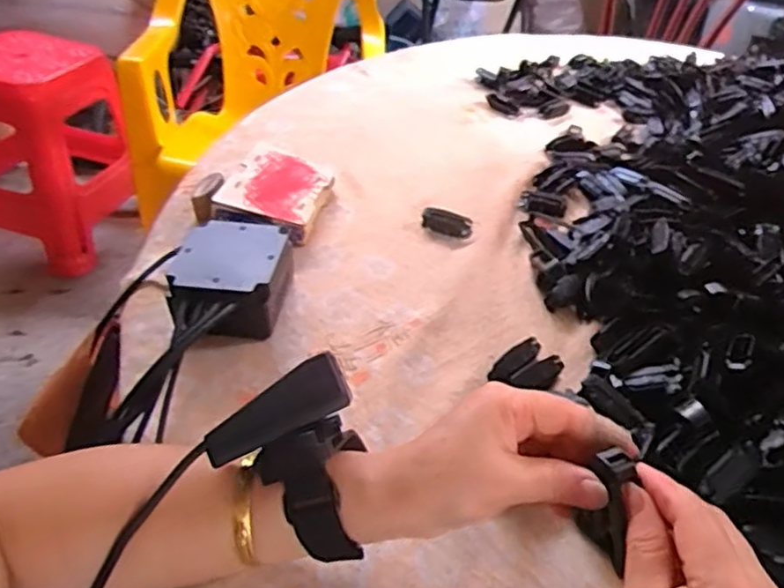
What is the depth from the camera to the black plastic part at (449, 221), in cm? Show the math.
Edges: (421, 215), (472, 231)
Actual size across the view ≈ 5.1 cm
Size in the image = √((472 − 421)² + (231 − 215)²) = 53 px
Focal length ≈ 640 px
Depth = focal length × actual size / size in the image = 640 × 5.1 / 53 = 61.6 cm
